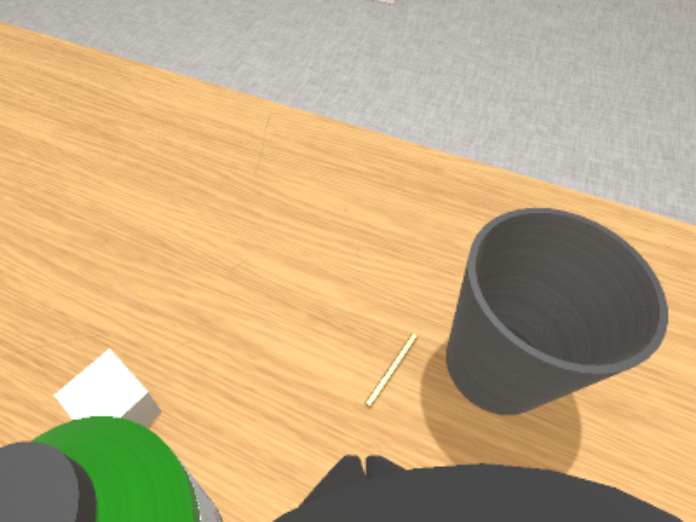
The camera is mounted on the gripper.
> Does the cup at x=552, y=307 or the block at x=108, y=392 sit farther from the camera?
The cup is the more distant one.
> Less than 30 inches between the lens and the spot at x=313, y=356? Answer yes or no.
yes
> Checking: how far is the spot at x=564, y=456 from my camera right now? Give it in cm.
Roughly 27 centimetres.
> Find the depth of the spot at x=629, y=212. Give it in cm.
It's 36 centimetres away.
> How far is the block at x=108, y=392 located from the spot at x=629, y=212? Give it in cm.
The distance is about 33 centimetres.
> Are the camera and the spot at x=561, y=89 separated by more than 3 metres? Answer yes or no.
no
